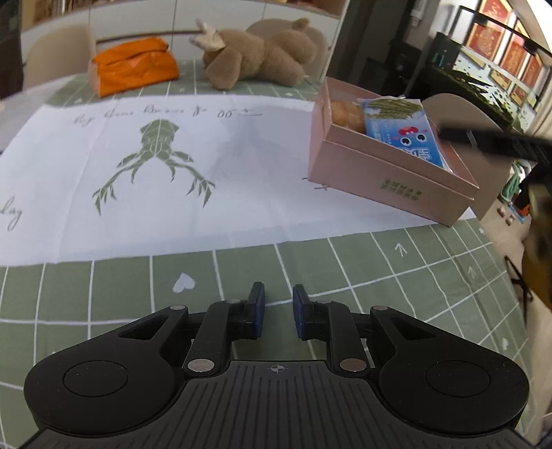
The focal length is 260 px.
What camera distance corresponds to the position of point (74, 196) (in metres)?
0.18

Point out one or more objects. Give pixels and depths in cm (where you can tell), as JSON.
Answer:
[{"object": "white printed sheet", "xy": [214, 193], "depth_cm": 22.3}, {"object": "brown plush toy", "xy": [259, 52], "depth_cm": 38.9}, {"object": "blurred dark bar", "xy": [497, 142]}, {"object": "orange bag", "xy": [133, 67], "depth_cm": 32.1}, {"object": "green checked tablecloth", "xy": [362, 269], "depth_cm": 20.3}, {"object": "blue snack packet", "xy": [404, 133], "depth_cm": 26.6}]

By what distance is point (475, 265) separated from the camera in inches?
9.53

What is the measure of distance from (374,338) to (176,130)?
296 mm

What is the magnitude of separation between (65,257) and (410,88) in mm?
2427

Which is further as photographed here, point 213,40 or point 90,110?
point 213,40

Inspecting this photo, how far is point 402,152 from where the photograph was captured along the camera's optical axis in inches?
8.67

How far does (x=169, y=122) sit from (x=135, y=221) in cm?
16.5

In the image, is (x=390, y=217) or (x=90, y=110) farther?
(x=90, y=110)

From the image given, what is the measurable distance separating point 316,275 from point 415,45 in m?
2.43

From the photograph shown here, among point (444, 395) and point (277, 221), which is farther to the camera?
point (277, 221)

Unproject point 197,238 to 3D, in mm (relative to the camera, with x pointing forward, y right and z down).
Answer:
(188, -60, 8)

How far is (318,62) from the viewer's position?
2.384ft

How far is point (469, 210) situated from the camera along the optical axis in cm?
31.9

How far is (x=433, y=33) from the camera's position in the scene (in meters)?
1.37

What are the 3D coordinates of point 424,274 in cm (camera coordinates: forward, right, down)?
(21.4, 14.1, 4.4)

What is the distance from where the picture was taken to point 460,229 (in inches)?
11.02

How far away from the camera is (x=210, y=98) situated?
0.35 metres
